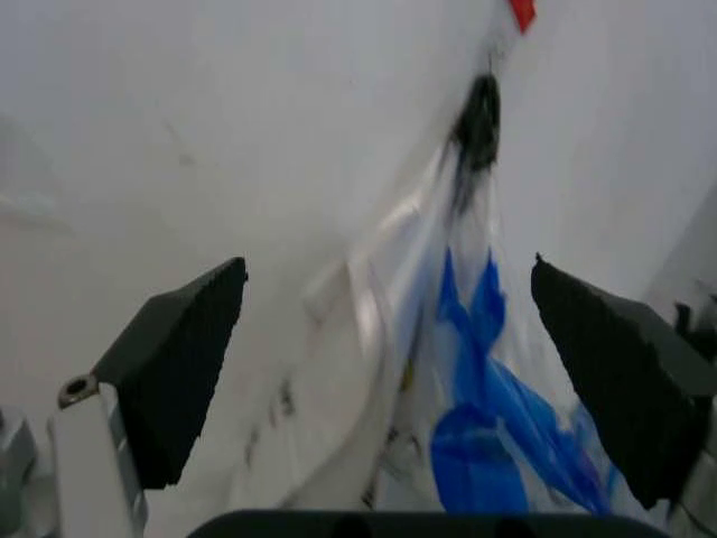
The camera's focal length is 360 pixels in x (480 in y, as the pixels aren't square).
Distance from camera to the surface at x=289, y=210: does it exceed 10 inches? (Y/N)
Y
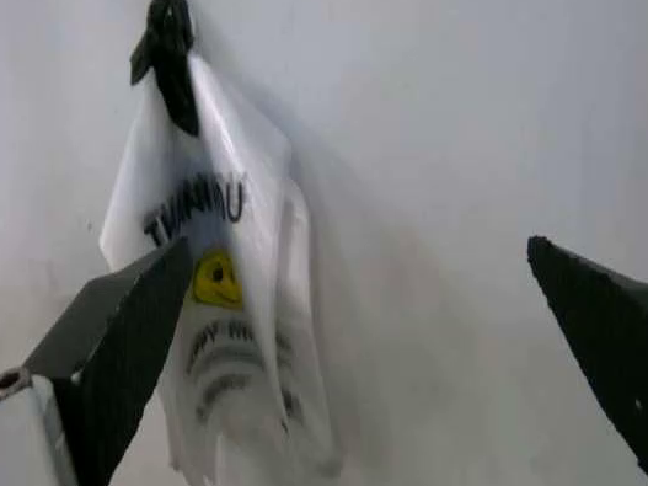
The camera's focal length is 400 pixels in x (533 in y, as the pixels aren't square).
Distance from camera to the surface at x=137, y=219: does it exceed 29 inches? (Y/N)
N
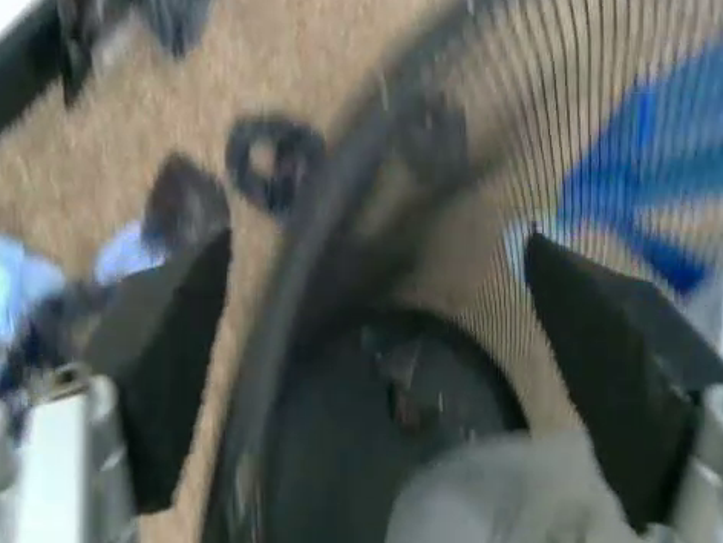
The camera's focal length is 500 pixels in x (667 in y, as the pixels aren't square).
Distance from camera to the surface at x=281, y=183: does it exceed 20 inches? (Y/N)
N
